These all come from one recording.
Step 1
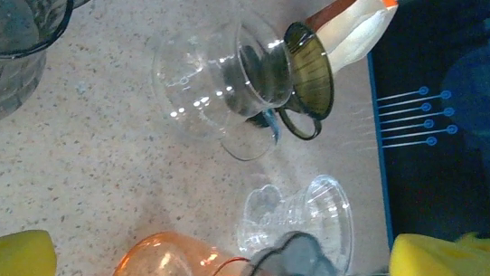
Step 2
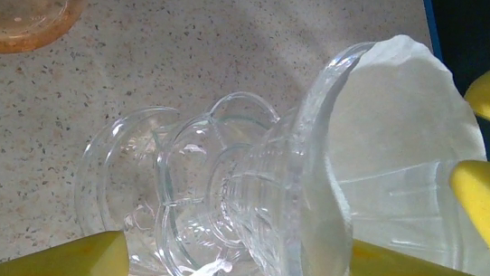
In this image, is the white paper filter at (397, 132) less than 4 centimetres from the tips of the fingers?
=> no
